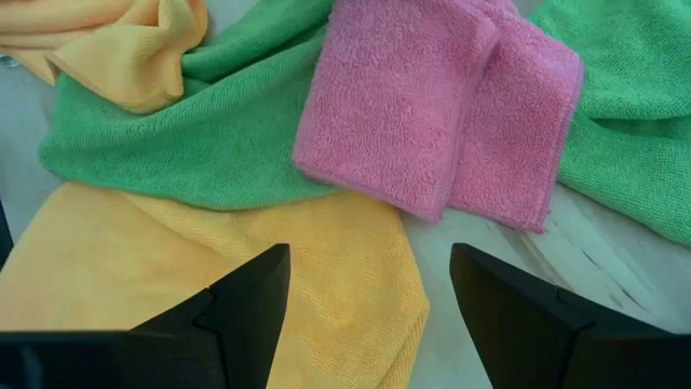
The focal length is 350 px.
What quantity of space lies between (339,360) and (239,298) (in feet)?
0.566

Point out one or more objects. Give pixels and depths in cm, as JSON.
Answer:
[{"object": "pink towel", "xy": [432, 108], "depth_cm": 24.5}]

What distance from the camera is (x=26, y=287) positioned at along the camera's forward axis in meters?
0.257

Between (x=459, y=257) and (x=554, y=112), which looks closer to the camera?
(x=459, y=257)

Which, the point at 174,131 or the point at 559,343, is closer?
the point at 559,343

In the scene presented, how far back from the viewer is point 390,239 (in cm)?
24.0

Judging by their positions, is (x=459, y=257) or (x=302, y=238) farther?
(x=302, y=238)

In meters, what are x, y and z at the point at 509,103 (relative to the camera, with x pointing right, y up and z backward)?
(0.117, 0.065, -0.243)

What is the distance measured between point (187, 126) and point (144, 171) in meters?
0.046

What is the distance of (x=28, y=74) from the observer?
0.321 meters

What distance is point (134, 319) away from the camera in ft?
0.805

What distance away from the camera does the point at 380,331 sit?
220mm

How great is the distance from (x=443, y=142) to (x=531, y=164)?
6.2 centimetres

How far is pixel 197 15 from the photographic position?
0.302 meters

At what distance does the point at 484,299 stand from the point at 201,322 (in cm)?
6.6

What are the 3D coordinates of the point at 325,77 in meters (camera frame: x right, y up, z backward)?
(-0.011, 0.079, -0.231)

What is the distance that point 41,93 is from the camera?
31.4cm

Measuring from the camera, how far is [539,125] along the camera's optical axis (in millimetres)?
235
